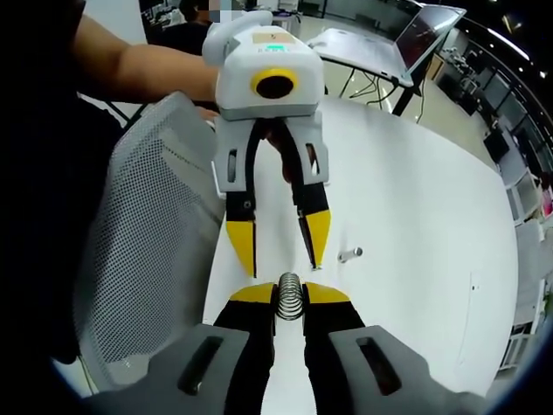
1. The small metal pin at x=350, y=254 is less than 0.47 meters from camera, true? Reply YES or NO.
YES
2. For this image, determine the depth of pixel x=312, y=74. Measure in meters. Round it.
Estimated at 0.08 meters.
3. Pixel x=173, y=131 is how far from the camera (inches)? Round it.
Pixel x=173, y=131 sits about 8 inches away.
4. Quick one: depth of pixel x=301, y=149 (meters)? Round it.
Depth: 0.14 meters.
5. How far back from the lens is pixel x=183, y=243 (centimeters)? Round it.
The depth is 25 centimeters.
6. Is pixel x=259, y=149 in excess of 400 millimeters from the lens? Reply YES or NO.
NO
